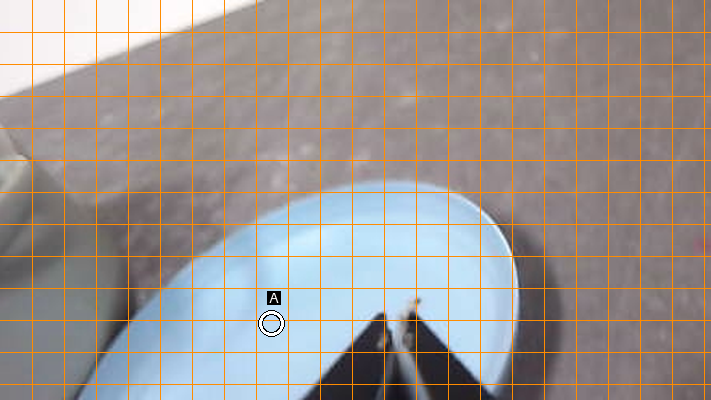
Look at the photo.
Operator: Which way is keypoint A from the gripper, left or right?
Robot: left
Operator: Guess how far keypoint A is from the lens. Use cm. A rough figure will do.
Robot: 34 cm
